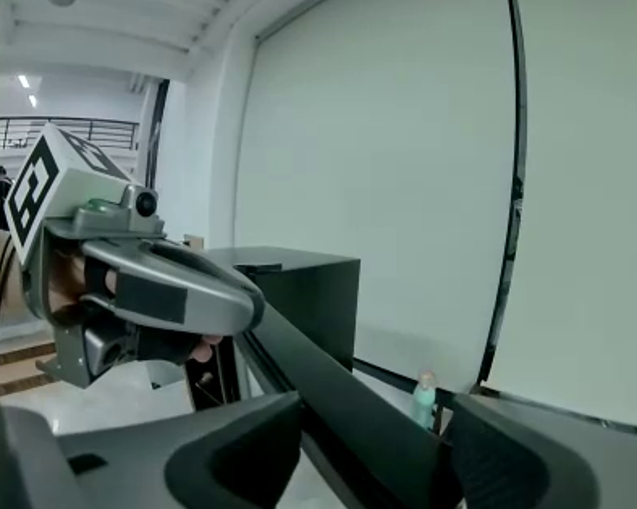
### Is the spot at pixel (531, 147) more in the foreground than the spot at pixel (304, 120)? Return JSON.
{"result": true}

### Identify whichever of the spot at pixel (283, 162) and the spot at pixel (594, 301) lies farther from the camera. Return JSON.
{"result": "spot at pixel (283, 162)"}

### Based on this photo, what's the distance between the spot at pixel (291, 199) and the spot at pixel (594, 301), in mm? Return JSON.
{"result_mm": 1417}

